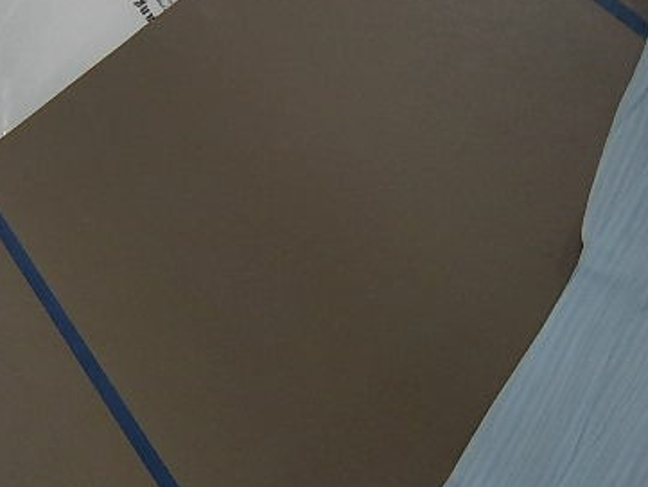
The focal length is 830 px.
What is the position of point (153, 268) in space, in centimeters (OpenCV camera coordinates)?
(-11.1, 1.6, 53.7)

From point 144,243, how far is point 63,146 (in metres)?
0.105

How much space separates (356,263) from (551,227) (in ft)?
0.378

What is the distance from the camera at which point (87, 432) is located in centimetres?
50.1

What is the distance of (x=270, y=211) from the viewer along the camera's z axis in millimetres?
539

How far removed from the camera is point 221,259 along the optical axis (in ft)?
1.743

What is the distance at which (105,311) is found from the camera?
1.739 feet

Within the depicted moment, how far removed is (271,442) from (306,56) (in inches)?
10.42

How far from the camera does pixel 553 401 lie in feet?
1.527

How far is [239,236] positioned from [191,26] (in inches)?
6.89

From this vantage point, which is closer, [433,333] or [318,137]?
[433,333]

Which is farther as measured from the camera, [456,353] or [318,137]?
[318,137]

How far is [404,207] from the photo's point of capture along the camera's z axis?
526 millimetres

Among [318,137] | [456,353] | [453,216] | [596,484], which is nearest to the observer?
[596,484]

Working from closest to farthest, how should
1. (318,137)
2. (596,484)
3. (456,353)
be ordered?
(596,484) → (456,353) → (318,137)

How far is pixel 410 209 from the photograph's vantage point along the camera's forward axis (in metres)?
0.524

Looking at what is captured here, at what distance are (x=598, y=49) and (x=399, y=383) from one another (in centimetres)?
24.6

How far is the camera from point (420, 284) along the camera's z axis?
0.504 m

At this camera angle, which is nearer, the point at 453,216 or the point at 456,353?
the point at 456,353

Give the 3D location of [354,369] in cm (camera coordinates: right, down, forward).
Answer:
(1.8, 7.3, 49.0)

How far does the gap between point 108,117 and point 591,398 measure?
365 mm

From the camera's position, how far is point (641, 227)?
1.624 feet

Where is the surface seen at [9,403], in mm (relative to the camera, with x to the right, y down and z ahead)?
(-201, 102, 516)
